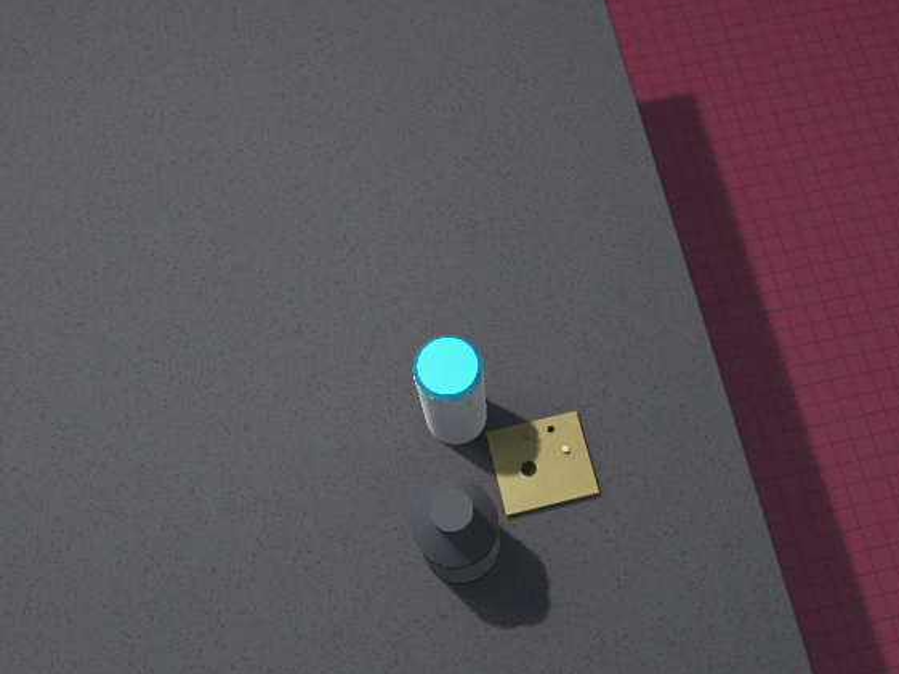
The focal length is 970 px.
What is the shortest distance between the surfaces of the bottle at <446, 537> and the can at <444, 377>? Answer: approximately 54 millimeters
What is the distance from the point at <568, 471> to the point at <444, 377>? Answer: approximately 165 millimeters
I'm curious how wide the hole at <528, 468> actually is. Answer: approximately 14 millimeters
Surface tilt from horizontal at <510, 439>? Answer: approximately 0°
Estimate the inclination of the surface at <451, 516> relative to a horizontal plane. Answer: approximately 0°
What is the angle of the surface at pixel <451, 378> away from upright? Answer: approximately 90°
